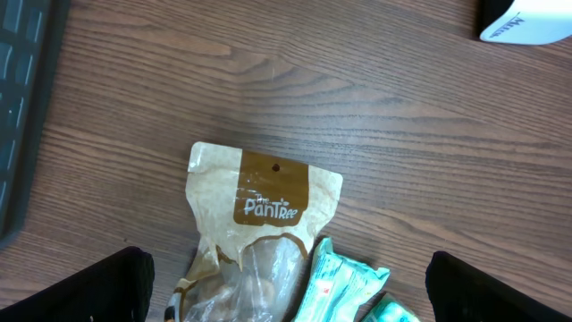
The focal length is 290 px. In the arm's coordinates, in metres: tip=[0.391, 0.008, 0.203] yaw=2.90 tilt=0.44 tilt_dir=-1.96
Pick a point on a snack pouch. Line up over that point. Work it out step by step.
Snack pouch: at (263, 197)
Where the gripper would land: (272, 197)
Gap right in the image ~ -0.008 m
Gap up in the image ~ 0.000 m
Image right, in the arm's axes = (cos(yaw), sin(yaw)) = (cos(2.90), sin(2.90)) = (-0.971, 0.239)
Image up, in the arm's axes = (-sin(yaw), cos(yaw)) = (-0.239, -0.971)
Move = gap right * image right + gap up * image up = -0.008 * (-0.971, 0.239) + 0.000 * (-0.239, -0.971) = (0.008, -0.002) m
New position = tip + move = (0.391, 0.008) + (0.008, -0.002) = (0.399, 0.006) m
Distance to move = sqrt(0.008**2 + (-0.002)**2) = 0.008 m
Lined up to begin with (within 0.02 m)? 0.008 < 0.02, so yes
